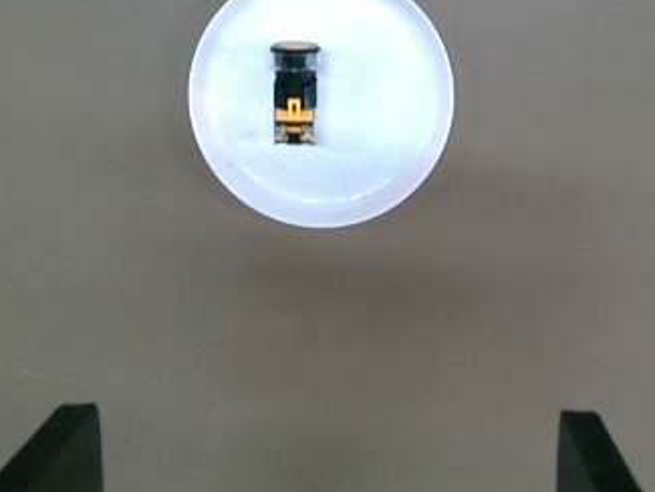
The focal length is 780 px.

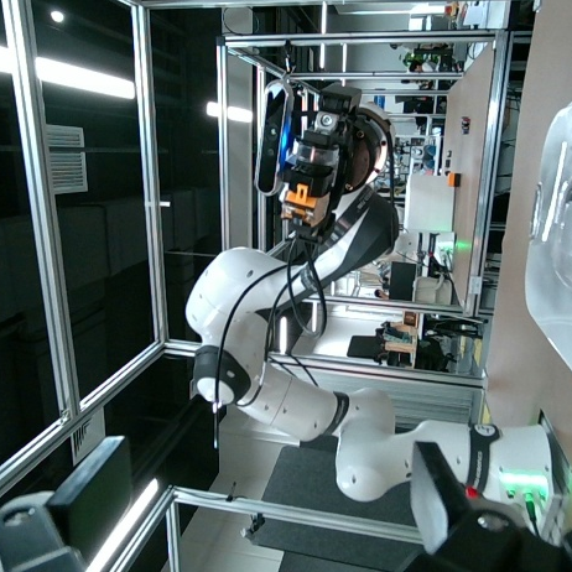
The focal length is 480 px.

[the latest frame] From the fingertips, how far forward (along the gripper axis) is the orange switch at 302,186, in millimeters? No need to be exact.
306 mm.
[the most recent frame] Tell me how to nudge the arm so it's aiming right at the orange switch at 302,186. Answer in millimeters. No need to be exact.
Right: 10 mm / up: 111 mm.
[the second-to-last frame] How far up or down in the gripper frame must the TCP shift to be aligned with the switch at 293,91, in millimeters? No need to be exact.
Up: 54 mm.
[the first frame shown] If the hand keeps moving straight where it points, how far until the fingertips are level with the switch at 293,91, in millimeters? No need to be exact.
369 mm.
